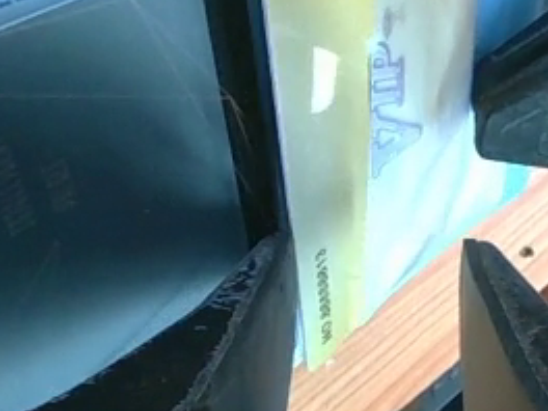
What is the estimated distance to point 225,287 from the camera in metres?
0.12

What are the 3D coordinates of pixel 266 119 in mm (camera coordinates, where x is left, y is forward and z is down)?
(1, 145, -14)

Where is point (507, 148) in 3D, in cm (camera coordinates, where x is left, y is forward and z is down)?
(-4.3, 16.2, -1.1)

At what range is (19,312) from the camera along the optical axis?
131mm

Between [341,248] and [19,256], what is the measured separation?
0.194 ft

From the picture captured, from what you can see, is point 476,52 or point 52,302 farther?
point 476,52

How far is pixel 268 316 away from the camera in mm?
109

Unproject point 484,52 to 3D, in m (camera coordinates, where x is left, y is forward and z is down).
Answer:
(-0.042, 0.173, -0.030)

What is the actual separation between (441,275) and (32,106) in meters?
0.13

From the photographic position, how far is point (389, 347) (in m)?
0.22

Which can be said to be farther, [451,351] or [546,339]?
[451,351]

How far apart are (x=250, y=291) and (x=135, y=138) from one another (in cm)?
2.9

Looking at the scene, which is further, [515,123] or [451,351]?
[451,351]

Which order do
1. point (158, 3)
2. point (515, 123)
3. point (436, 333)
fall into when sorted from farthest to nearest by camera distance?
point (436, 333) > point (515, 123) > point (158, 3)

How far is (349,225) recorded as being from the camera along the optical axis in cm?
16.2

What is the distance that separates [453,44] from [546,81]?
0.061 feet

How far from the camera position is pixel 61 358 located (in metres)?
0.14

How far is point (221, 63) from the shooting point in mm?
134

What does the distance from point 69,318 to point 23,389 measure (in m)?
0.01

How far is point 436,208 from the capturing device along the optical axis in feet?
0.60

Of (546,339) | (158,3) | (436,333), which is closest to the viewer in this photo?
(546,339)

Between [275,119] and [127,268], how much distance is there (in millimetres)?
32

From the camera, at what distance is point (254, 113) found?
14.3cm
